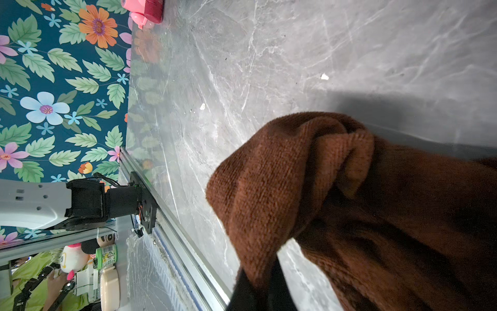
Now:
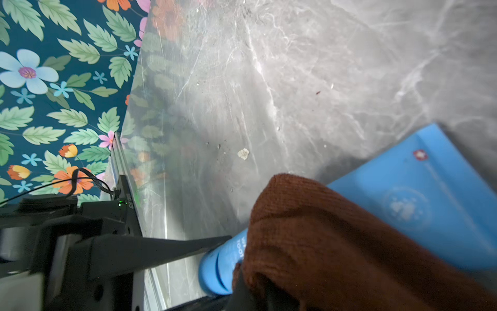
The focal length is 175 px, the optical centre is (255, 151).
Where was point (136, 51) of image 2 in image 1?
[126, 76]
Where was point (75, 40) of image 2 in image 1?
[78, 77]
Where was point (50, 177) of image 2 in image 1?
hidden
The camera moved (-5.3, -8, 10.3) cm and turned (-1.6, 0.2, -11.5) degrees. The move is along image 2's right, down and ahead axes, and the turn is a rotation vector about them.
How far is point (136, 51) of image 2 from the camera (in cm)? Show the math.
In image 1: (126, 76)
Lens distortion: small, but non-square pixels can throw off triangulation
Estimated depth ≈ 50.5 cm
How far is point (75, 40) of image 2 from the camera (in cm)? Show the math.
In image 1: (78, 77)
Lens distortion: small, but non-square pixels can throw off triangulation
Estimated depth ≈ 43.0 cm
